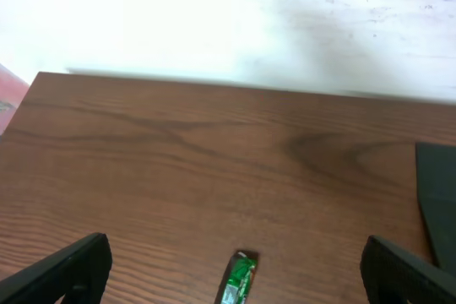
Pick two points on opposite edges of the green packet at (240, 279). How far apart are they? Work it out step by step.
Actual size ≈ 3.2 cm
Opposite edges: (225, 275), (251, 283)
Size in pixels = √((251 - 225)² + (283 - 275)²) = 27 px
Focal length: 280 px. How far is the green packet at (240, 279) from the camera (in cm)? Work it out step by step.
Distance from the camera = focal length · actual size / size in pixels = 280 · 3.2 / 27 = 33.2 cm
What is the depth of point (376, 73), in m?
0.401
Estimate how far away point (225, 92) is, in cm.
46.6
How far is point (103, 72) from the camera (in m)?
0.544
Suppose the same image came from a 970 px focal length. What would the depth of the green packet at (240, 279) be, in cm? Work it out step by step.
Distance from the camera = focal length · actual size / size in pixels = 970 · 3.2 / 27 = 115.0 cm
